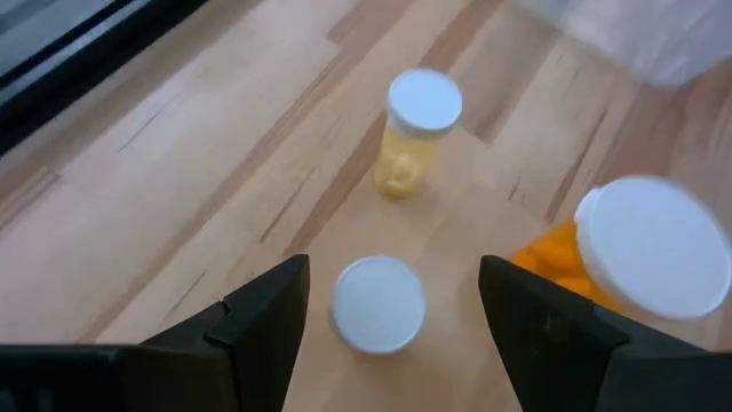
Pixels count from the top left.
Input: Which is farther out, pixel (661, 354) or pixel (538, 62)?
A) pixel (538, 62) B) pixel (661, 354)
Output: A
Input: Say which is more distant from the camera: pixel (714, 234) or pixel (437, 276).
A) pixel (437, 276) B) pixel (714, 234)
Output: A
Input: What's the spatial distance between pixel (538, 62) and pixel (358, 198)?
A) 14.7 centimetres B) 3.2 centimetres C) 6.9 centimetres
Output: A
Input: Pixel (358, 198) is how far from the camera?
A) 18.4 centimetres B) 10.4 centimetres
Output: A
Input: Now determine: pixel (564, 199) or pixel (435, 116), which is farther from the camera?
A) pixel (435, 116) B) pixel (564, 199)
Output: B
